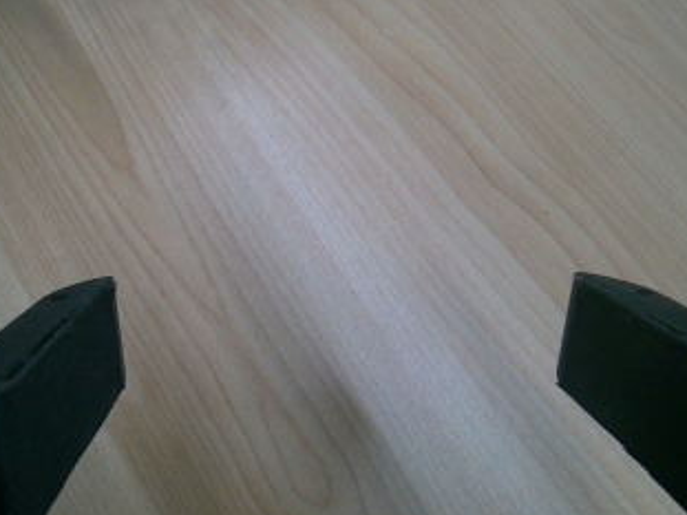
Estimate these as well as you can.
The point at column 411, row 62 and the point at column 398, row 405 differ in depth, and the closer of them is the point at column 398, row 405.
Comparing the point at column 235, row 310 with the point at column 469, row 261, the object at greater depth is the point at column 469, row 261.
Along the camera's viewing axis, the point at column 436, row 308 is 15.2 centimetres out.
